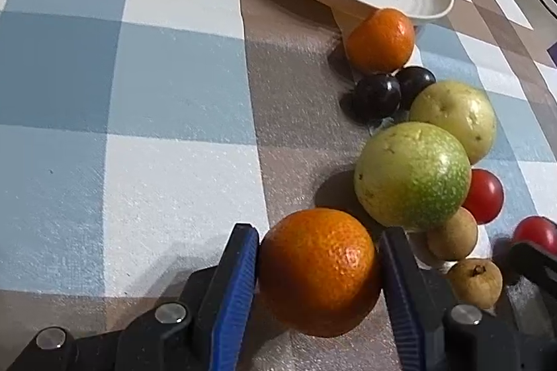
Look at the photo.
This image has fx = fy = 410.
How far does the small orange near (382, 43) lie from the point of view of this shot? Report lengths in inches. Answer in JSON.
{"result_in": 9.6}
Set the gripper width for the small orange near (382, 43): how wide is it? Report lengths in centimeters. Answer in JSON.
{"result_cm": 4.6}
